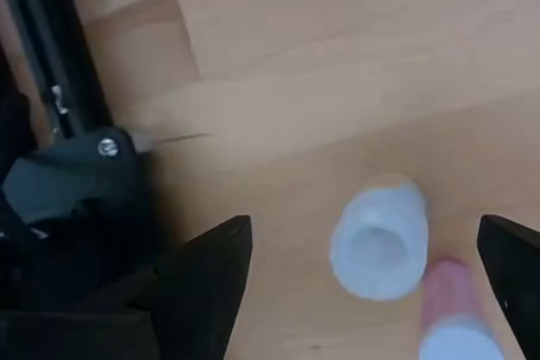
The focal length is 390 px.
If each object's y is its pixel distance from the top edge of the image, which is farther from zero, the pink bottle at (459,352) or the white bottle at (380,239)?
The pink bottle
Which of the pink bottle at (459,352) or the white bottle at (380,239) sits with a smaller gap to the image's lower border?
The pink bottle
